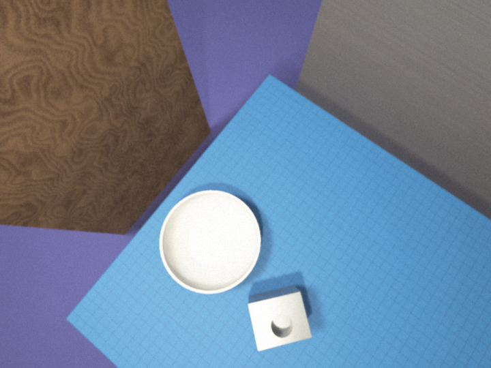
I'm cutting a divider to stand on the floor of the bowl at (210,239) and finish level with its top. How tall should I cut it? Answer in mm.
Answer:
37
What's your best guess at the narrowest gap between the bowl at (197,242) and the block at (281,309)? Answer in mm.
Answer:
27
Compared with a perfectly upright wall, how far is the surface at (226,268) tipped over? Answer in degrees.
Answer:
57
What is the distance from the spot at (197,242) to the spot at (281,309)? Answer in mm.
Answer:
163
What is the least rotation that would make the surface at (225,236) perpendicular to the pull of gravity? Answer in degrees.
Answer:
0
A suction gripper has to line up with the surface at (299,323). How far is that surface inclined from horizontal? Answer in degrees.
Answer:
0
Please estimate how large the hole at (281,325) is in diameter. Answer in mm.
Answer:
29
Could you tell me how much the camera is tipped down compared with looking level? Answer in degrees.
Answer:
77
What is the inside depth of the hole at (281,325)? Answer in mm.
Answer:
22
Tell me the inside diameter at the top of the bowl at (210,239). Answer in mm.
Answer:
142
